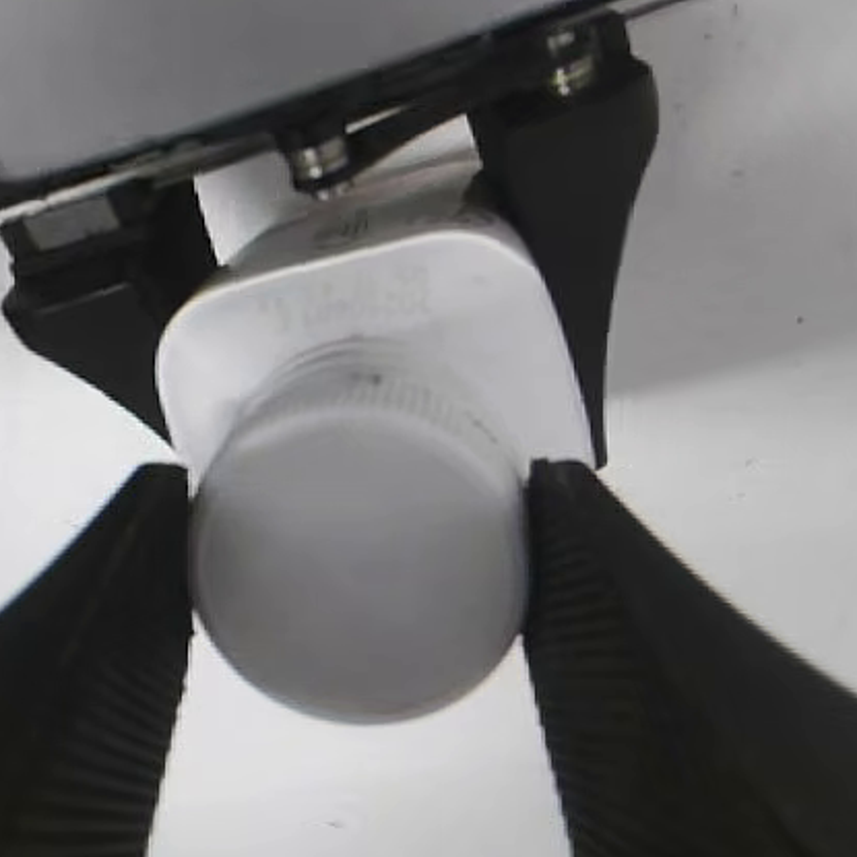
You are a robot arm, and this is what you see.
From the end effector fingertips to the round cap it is 0.4 inches.
